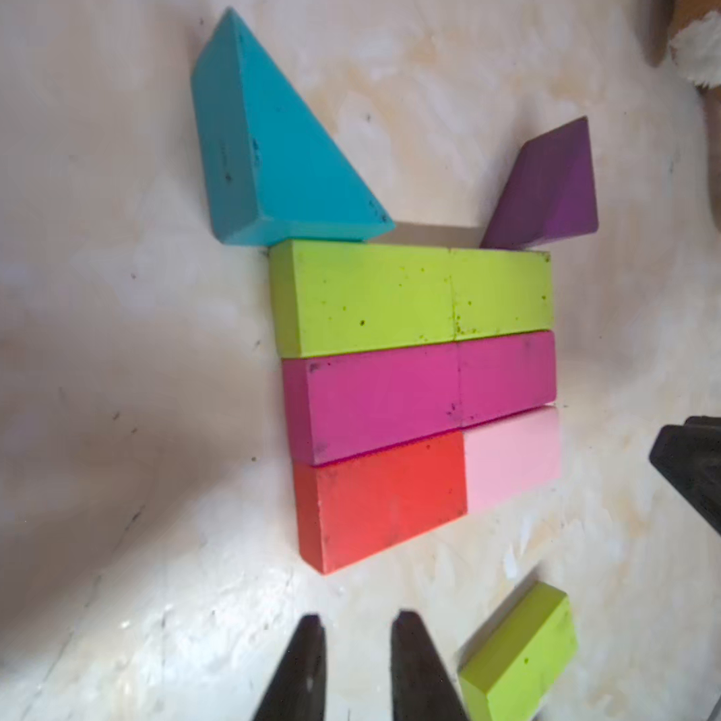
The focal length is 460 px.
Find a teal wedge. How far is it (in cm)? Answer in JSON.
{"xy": [261, 143], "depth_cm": 9.7}
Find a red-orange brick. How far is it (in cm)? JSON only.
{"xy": [381, 501], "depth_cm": 13.9}
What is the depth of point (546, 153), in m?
0.179
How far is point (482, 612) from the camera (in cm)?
19.2
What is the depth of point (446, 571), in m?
0.178
